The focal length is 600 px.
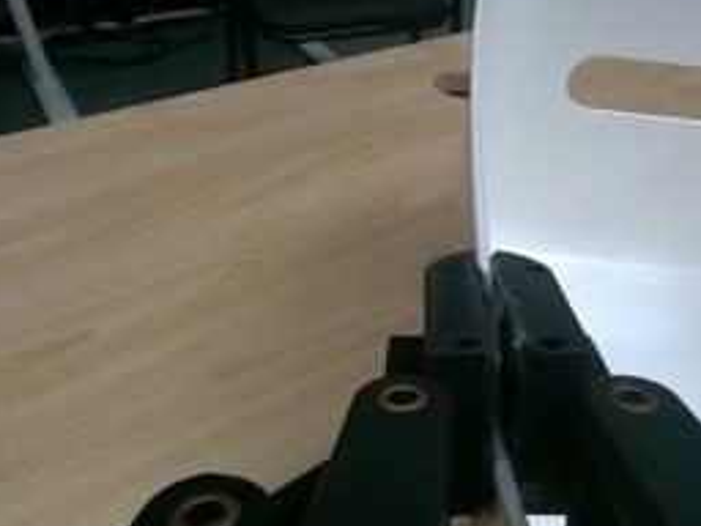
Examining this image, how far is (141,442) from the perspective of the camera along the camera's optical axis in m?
0.24

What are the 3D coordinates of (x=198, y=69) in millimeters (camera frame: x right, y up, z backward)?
(-438, 567, -1844)

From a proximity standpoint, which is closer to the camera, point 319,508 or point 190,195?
point 319,508

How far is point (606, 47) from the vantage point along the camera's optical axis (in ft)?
0.77

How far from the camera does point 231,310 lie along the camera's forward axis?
0.962 feet

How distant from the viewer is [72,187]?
1.214 feet

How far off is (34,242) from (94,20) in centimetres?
187.9

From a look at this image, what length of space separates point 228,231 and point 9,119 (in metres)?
1.53

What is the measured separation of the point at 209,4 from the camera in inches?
83.72

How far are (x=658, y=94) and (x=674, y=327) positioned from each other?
0.973 feet

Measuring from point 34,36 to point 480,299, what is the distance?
6.057ft

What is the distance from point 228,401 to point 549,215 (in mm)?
169

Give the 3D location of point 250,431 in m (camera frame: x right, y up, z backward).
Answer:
(-0.039, -0.068, -0.244)

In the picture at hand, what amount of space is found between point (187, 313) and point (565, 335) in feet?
0.79

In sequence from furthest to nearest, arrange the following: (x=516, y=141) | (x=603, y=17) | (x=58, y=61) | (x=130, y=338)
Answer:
1. (x=58, y=61)
2. (x=130, y=338)
3. (x=516, y=141)
4. (x=603, y=17)

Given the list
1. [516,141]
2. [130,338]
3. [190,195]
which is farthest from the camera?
[190,195]

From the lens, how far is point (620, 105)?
0.46 m

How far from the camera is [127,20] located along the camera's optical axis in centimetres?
200.9

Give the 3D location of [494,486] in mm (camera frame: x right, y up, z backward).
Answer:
(19, -30, -76)

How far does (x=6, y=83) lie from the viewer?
1744 millimetres

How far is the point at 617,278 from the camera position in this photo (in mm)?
281

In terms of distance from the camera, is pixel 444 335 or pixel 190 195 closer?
pixel 444 335

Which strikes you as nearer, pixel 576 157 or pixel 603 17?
pixel 603 17
